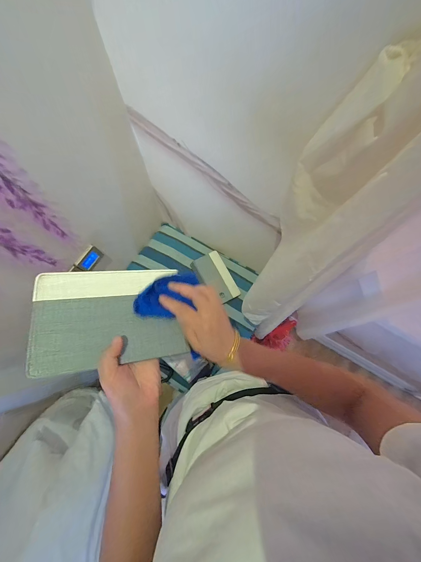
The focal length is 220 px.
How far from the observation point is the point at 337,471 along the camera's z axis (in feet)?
0.544

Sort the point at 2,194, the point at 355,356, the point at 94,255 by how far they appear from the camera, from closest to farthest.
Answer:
1. the point at 2,194
2. the point at 94,255
3. the point at 355,356

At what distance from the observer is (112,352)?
10.15 inches

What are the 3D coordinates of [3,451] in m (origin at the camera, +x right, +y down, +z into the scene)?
(-0.651, 0.537, 0.683)

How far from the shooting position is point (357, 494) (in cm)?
14.6

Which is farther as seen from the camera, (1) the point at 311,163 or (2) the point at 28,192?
(2) the point at 28,192

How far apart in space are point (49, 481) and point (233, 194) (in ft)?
2.942

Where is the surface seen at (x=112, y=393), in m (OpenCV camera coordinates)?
(-0.111, 0.128, 0.246)

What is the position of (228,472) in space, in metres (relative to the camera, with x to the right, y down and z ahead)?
(0.016, 0.175, 0.198)

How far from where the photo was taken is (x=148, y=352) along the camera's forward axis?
0.928ft

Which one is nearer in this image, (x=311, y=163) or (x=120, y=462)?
(x=120, y=462)

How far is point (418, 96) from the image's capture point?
0.214 metres

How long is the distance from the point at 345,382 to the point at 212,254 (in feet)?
2.426

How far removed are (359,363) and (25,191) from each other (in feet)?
5.313

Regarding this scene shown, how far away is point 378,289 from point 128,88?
82.0cm

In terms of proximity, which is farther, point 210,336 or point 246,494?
point 210,336

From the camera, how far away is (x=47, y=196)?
0.502 metres

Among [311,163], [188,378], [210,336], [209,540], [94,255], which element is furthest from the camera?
[188,378]

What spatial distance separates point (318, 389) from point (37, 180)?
664mm

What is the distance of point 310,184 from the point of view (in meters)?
0.400

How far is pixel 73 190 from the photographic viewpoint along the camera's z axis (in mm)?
580

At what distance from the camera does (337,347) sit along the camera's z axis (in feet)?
4.098

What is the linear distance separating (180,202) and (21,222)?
517 mm
